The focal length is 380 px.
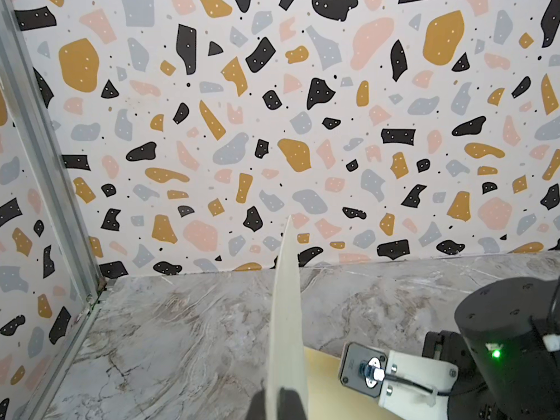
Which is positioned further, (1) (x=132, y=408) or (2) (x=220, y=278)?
(2) (x=220, y=278)

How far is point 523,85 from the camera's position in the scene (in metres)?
0.55

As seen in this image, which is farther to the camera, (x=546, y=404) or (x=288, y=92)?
(x=288, y=92)

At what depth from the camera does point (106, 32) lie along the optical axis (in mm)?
495

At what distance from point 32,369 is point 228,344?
276 millimetres

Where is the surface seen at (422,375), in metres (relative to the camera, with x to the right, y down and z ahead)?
(0.113, 0.122, 0.299)

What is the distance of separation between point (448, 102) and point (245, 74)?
30.3 cm

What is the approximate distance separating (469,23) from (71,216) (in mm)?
646

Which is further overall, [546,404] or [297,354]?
[546,404]

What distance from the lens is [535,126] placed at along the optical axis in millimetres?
573

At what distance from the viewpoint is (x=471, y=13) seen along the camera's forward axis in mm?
502

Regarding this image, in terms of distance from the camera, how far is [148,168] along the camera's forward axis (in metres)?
0.58

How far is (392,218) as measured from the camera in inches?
25.27

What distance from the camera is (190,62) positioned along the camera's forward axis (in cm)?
51.7

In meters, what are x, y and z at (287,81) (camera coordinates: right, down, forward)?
(0.011, -0.172, 0.534)

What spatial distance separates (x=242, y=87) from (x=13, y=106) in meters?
0.31

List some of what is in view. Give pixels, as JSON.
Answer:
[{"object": "letter", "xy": [288, 313]}]

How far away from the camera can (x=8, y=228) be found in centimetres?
49.6
